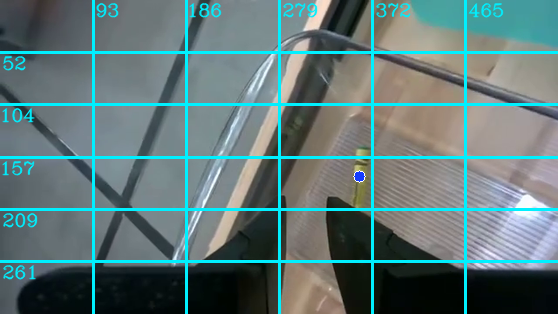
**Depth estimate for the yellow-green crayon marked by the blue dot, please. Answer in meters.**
Roughly 0.208 m.

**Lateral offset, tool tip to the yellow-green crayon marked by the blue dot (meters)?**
Right: 0.047 m.

